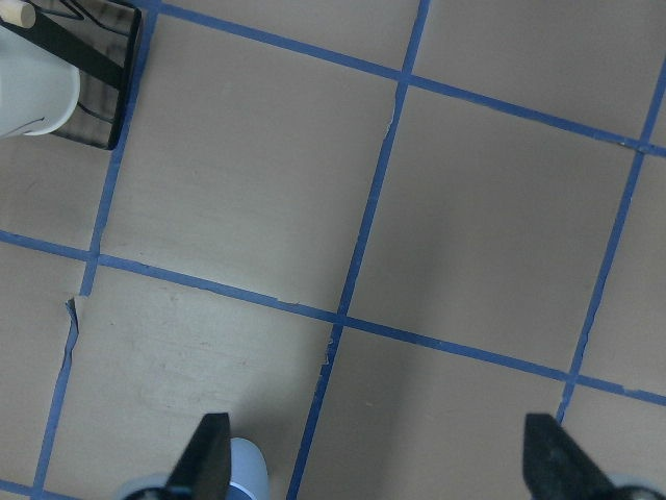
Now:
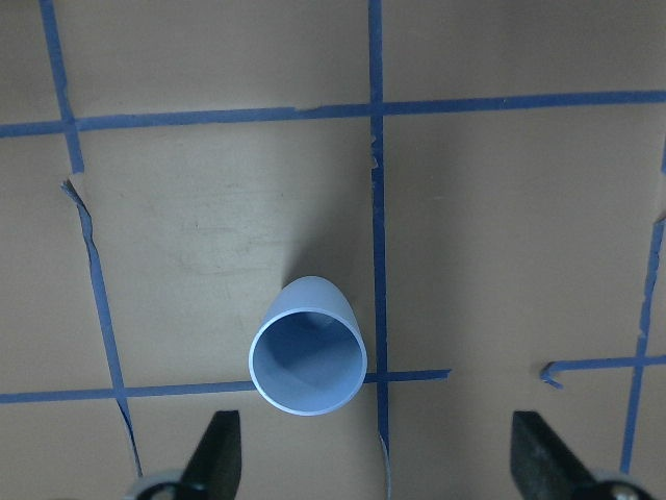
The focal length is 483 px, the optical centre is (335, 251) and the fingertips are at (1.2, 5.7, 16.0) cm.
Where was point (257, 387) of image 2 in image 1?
out of view
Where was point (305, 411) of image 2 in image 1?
out of view
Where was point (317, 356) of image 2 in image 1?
out of view
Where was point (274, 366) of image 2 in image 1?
out of view
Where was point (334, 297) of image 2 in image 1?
[257, 470]
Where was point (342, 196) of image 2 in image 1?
[292, 379]
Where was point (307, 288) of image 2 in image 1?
[236, 450]
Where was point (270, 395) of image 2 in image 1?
out of view
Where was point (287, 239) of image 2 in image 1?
[235, 401]
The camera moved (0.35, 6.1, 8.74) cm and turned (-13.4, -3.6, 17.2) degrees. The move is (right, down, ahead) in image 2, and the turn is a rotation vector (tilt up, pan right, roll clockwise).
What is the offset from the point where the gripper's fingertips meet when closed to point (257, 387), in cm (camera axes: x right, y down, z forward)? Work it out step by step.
Same point in image 1: out of view, so can't triangulate
Estimated depth ~ 32.6 cm
Right of the camera = (x - centre x) * depth / focal length = (257 - 335) * 32.6 / 483 = -5.3 cm
Down from the camera = (y - centre y) * depth / focal length = (387 - 251) * 32.6 / 483 = 9.2 cm
Offset = (right, down, depth) - fingertips = (-5.3, 9.2, 32.6) - (1.2, 5.7, 16.0) = (-6.5, 3.5, 16.6) cm
Between the fingers? no
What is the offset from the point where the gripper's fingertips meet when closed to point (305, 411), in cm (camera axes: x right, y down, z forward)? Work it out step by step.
Same point in image 1: out of view, so can't triangulate
Estimated depth ~ 33.1 cm
Right of the camera = (x - centre x) * depth / focal length = (305 - 335) * 33.1 / 483 = -2.1 cm
Down from the camera = (y - centre y) * depth / focal length = (411 - 251) * 33.1 / 483 = 11.0 cm
Offset = (right, down, depth) - fingertips = (-2.1, 11.0, 33.1) - (1.2, 5.7, 16.0) = (-3.3, 5.3, 17.1) cm
Between the fingers? no
